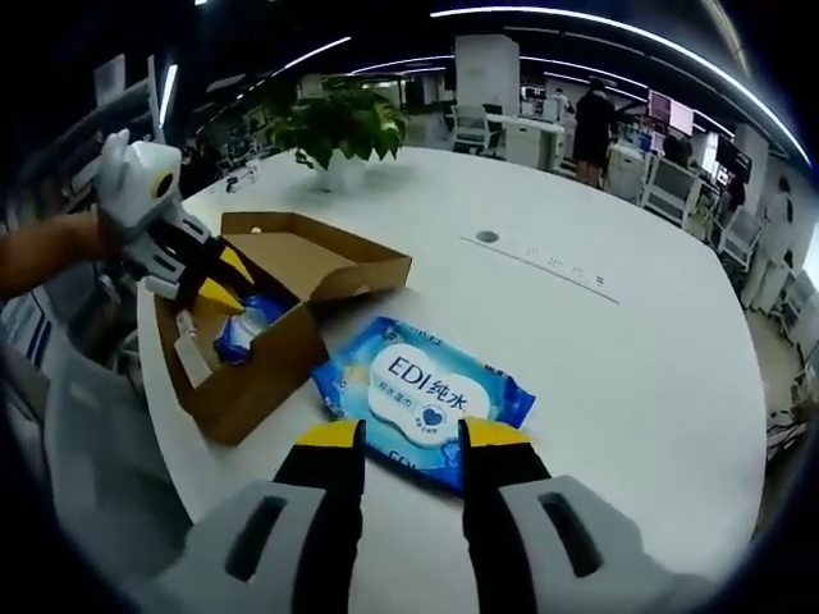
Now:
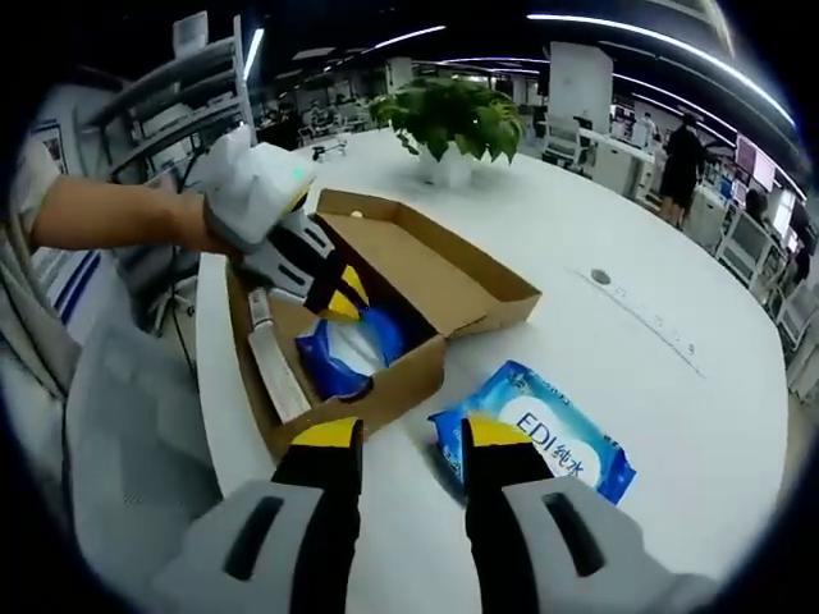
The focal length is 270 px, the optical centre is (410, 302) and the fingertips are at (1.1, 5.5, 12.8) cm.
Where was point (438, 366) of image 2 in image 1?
[313, 332]
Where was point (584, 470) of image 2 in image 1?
[468, 402]
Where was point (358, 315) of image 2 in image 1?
[238, 302]
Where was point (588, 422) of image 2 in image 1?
[463, 356]
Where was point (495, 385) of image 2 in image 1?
[367, 340]
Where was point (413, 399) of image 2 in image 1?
[303, 366]
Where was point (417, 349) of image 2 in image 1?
[283, 317]
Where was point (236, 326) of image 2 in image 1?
[163, 339]
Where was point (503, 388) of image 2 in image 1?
[376, 342]
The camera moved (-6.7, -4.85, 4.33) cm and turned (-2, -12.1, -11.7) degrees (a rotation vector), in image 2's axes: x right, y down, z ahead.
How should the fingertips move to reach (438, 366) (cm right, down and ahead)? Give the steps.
In image 1: (313, 332)
Lens distortion: too large to triangulate
Depth by eye ≈ 22.0 cm
Right of the camera ≈ 2.3 cm
Down from the camera ≈ 5.4 cm
Offset = (right, down, depth) - fingertips = (2.3, 5.4, 22.0) - (1.1, 5.5, 12.8) = (1.2, -0.1, 9.2) cm
Between the fingers? no
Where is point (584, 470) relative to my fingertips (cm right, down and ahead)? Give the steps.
In image 1: (468, 402)
Lens distortion: too large to triangulate
Depth by eye ≈ 15.2 cm
Right of the camera ≈ 14.0 cm
Down from the camera ≈ 13.6 cm
Offset = (right, down, depth) - fingertips = (14.0, 13.6, 15.2) - (1.1, 5.5, 12.8) = (12.9, 8.1, 2.4) cm
Between the fingers? no
